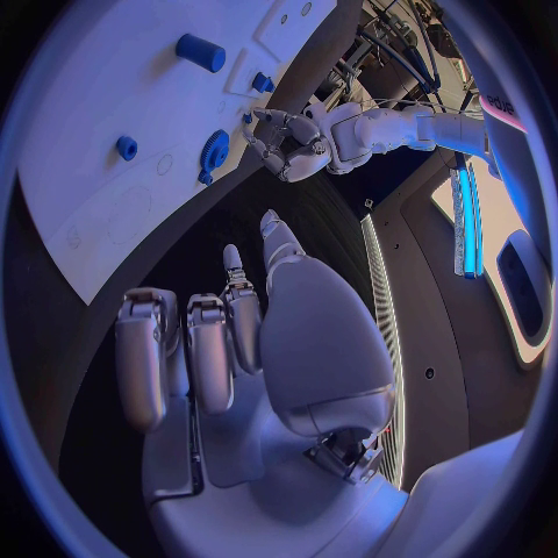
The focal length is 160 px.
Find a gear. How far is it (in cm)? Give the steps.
Location: (213, 152)
Opposite edges: (200, 182), (225, 132)
Span in pixels = sqrt((225 - 200)^2 + (182 - 132)^2) = 56 px
Actual span: about 8.0 cm
Depth = focal length * actual span / span in pixels = 160 * 8.0 / 56 = 22.9 cm
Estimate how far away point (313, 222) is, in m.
1.338
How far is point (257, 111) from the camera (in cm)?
22.2
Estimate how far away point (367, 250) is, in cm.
238.4
